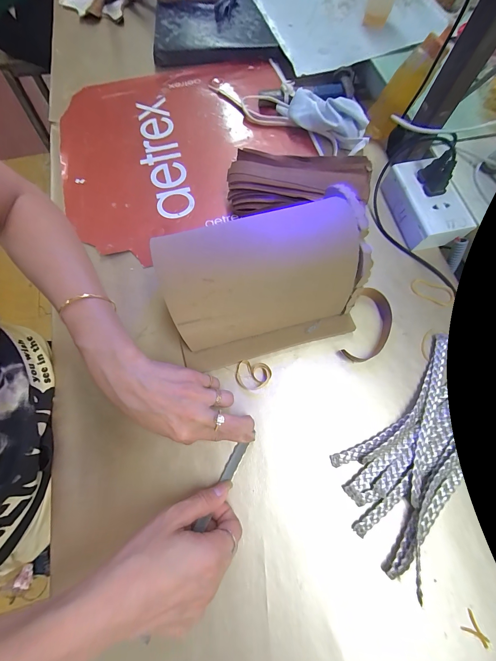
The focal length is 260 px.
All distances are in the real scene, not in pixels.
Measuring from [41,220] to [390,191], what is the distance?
0.438 metres

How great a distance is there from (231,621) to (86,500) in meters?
0.175

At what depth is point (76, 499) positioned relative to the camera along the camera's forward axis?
0.854ft

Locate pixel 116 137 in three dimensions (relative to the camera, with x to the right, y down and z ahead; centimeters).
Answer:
(-21.8, -32.2, 42.8)

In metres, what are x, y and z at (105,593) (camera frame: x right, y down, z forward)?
(-0.094, 0.175, 0.170)

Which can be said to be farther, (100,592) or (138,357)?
(138,357)

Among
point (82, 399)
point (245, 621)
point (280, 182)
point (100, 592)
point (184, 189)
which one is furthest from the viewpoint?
point (184, 189)

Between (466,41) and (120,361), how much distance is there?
0.495 metres

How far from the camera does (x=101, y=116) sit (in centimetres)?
45.3

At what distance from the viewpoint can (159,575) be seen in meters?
0.182

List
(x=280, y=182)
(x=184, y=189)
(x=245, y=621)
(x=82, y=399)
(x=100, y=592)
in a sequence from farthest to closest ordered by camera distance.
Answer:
(x=184, y=189)
(x=280, y=182)
(x=82, y=399)
(x=245, y=621)
(x=100, y=592)

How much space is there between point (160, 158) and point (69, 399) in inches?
14.97

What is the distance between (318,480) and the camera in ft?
0.889

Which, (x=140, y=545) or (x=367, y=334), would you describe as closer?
(x=140, y=545)

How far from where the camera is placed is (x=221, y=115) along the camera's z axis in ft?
1.434

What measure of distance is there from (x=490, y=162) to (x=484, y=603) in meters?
0.514

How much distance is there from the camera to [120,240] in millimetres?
362

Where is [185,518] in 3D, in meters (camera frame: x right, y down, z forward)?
(-0.053, 0.159, 0.217)

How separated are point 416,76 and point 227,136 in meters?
0.278

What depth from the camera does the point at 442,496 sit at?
10.26 inches

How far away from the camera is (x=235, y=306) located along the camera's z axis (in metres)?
0.253

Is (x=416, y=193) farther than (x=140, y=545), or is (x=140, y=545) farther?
(x=416, y=193)

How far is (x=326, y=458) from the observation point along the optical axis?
10.83 inches
